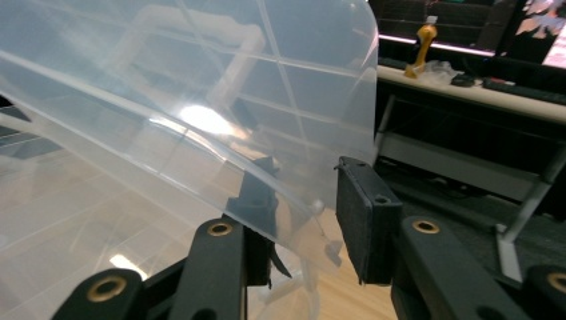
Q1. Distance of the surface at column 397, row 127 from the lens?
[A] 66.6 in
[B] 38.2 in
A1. A

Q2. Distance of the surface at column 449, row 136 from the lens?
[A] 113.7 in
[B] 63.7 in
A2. B

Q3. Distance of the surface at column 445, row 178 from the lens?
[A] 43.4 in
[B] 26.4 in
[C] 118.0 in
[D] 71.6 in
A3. D

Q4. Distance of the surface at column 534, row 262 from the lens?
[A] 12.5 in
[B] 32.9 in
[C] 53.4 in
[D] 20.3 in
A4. C

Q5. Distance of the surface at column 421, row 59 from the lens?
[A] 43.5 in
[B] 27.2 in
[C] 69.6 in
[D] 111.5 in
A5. A

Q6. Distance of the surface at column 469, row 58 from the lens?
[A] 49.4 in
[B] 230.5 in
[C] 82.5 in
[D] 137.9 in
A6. A

